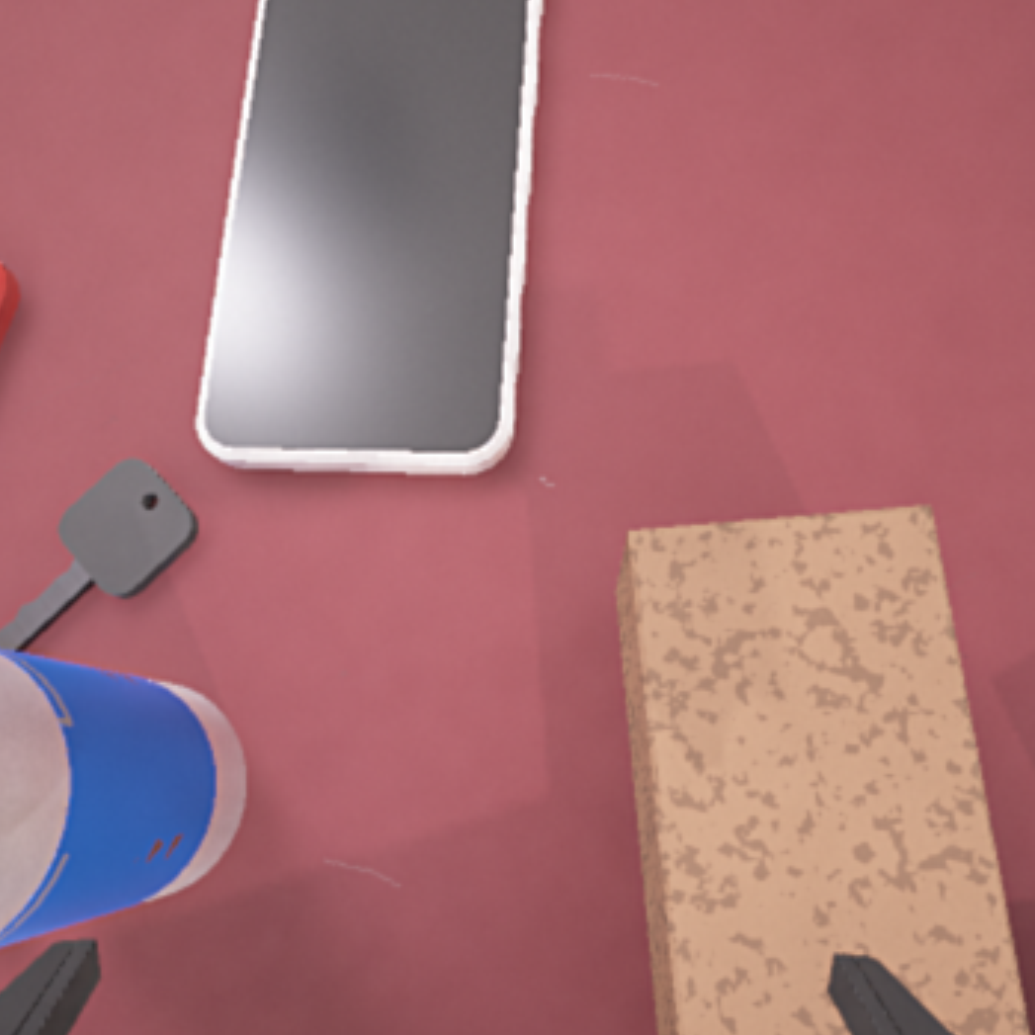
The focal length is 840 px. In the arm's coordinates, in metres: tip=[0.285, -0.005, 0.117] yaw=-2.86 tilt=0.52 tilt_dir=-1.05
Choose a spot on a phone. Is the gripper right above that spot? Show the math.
Phone: at (381, 197)
Going straight down, the gripper lands at: (516, 873)
Offset right in the picture ~ -0.032 m
Offset up in the picture ~ 0.146 m
Picture right, in the arm's axes = (cos(yaw), sin(yaw)) = (cos(-2.86), sin(-2.86)) = (-0.961, -0.278)
Picture up, in the arm's axes = (-sin(yaw), cos(yaw)) = (0.278, -0.961)
Move = offset right * picture right + offset up * picture up = -0.032 * (-0.961, -0.278) + 0.146 * (0.278, -0.961) = (0.071, -0.131) m
Target = tip + move = (0.285, -0.005) + (0.071, -0.131) = (0.356, -0.136) m
Distance to move = sqrt(0.071**2 + (-0.131)**2) = 0.149 m
Lined up (within 0.02 m)? 0.149 >= 0.02, so no
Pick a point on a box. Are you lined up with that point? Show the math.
Box: at (808, 825)
Going straight down, the gripper lands at: (516, 873)
Offset right in the picture ~ 0.042 m
Offset up in the picture ~ 0.013 m
Picture right, in the arm's axes = (cos(yaw), sin(yaw)) = (cos(-2.86), sin(-2.86)) = (-0.961, -0.278)
Picture up, in the arm's axes = (-sin(yaw), cos(yaw)) = (0.278, -0.961)
Move = offset right * picture right + offset up * picture up = 0.042 * (-0.961, -0.278) + 0.013 * (0.278, -0.961) = (-0.037, -0.024) m
Target = tip + move = (0.285, -0.005) + (-0.037, -0.024) = (0.248, -0.029) m
Distance to move = sqrt((-0.037)**2 + (-0.024)**2) = 0.044 m
Lined up (within 0.02 m)? 0.044 >= 0.02, so no
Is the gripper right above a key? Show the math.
Key: at (108, 547)
Going straight down, the gripper lands at: (516, 873)
Offset right in the picture ~ -0.091 m
Offset up in the picture ~ 0.065 m
Picture right, in the arm's axes = (cos(yaw), sin(yaw)) = (cos(-2.86), sin(-2.86)) = (-0.961, -0.278)
Picture up, in the arm's axes = (-sin(yaw), cos(yaw)) = (0.278, -0.961)
Move = offset right * picture right + offset up * picture up = -0.091 * (-0.961, -0.278) + 0.065 * (0.278, -0.961) = (0.106, -0.037) m
Target = tip + move = (0.285, -0.005) + (0.106, -0.037) = (0.391, -0.042) m
Distance to move = sqrt(0.106**2 + (-0.037)**2) = 0.112 m
Lined up (within 0.02 m)? 0.112 >= 0.02, so no
